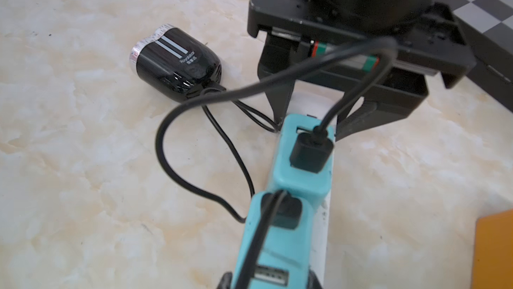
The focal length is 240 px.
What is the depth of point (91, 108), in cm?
20.0
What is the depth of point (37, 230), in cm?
15.3
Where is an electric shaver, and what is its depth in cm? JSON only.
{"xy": [175, 64], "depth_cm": 19.0}
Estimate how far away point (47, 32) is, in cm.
23.9
